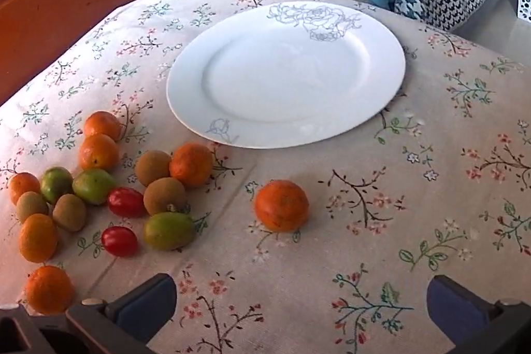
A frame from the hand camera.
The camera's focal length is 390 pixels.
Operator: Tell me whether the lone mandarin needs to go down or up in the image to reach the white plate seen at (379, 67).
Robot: up
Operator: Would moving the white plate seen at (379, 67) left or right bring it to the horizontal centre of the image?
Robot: left
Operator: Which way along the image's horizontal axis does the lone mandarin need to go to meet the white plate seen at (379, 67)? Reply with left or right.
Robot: right
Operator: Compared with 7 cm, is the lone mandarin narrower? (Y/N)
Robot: Y
